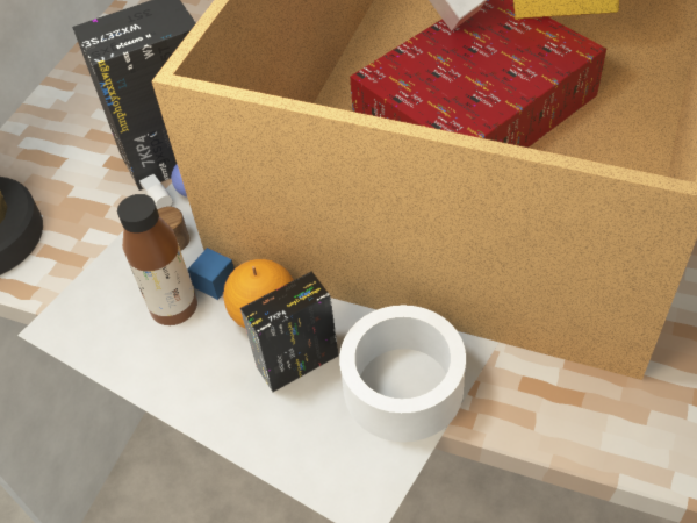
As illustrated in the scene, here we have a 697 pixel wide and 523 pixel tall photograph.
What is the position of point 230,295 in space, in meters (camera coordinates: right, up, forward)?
(-0.099, -0.029, 0.729)

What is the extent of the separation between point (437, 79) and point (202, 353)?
354 mm

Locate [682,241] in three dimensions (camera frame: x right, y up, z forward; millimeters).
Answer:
(223, 14, 572)

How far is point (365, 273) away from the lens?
2.403 ft

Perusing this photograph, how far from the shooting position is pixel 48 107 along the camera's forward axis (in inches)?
38.23

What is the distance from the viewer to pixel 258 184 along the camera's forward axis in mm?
691

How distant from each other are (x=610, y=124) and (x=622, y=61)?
10.7 centimetres

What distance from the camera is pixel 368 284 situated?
0.742m

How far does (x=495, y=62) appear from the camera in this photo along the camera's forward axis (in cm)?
86.8

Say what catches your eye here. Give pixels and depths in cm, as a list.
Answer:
- box (484, 76): 85.6 cm
- bottle (156, 262): 70.4 cm

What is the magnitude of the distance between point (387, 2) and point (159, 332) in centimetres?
51.8

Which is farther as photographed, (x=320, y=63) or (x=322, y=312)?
(x=320, y=63)

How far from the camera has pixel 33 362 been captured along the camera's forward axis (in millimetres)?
1258

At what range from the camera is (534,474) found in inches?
26.93

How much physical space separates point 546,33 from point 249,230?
389 millimetres

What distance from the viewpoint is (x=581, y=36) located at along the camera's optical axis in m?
0.885
